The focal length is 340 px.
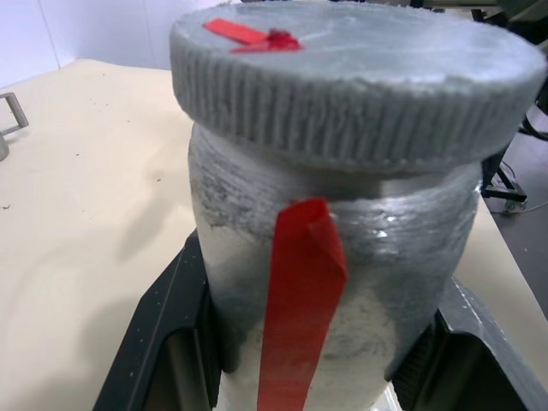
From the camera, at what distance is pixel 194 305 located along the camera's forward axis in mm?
60

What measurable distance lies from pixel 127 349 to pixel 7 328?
7.78 inches

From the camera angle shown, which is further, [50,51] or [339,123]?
[50,51]

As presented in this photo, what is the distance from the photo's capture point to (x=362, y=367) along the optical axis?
6.0 cm

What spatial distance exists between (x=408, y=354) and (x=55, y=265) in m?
0.255

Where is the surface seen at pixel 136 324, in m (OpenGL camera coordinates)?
(-0.024, -0.021, -0.059)

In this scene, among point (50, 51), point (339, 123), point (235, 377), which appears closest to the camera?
point (339, 123)

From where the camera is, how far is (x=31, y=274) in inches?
9.06

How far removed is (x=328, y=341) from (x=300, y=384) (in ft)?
0.043

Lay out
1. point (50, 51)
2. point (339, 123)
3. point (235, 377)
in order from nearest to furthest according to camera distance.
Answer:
point (339, 123) → point (235, 377) → point (50, 51)

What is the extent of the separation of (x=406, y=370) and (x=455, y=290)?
0.019 metres

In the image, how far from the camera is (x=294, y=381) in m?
0.062

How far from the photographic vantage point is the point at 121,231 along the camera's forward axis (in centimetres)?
27.3

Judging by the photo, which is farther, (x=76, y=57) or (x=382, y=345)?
(x=76, y=57)

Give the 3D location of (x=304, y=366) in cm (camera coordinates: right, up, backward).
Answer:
(0.5, -2.8, -5.9)

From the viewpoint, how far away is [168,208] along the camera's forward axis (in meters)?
0.296

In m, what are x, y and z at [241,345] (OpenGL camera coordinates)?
(-0.006, -0.026, -0.062)

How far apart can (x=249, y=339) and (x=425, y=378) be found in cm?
3.4

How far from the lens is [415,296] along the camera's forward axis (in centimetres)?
5.4

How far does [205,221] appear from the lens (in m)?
0.057

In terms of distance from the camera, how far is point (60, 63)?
604 millimetres

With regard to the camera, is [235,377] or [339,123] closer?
[339,123]
